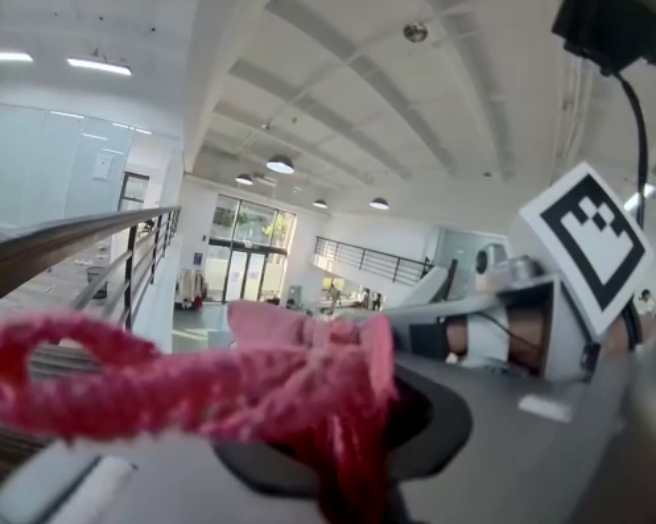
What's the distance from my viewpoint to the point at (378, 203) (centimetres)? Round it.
approx. 493 centimetres
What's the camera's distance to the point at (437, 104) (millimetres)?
approx. 2433 millimetres
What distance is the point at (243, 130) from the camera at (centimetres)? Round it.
approx. 426 centimetres
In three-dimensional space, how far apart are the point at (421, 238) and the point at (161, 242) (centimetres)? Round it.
approx. 610 centimetres
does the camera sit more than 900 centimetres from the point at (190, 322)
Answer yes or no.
no
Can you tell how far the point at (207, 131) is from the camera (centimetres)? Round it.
approx. 438 centimetres
